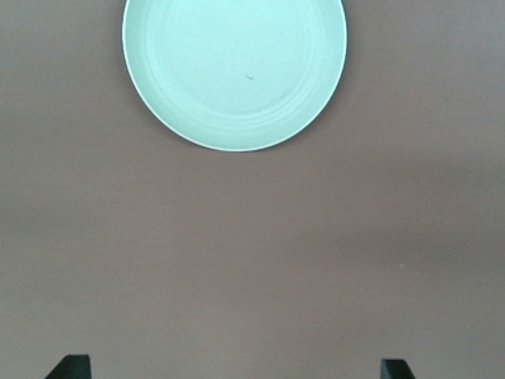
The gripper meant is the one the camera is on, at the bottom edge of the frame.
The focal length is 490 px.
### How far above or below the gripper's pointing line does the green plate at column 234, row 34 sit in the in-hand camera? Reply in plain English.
In the eye-in-hand camera, the up/down gap between the gripper's aim and the green plate is 17.9 cm up.

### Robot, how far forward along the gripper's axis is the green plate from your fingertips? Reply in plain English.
Only counting the approach direction, the green plate is forward of the fingertip plane by 37.3 cm.

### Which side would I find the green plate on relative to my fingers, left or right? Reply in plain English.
Aligning the TCP with the green plate requires a shift to the left.

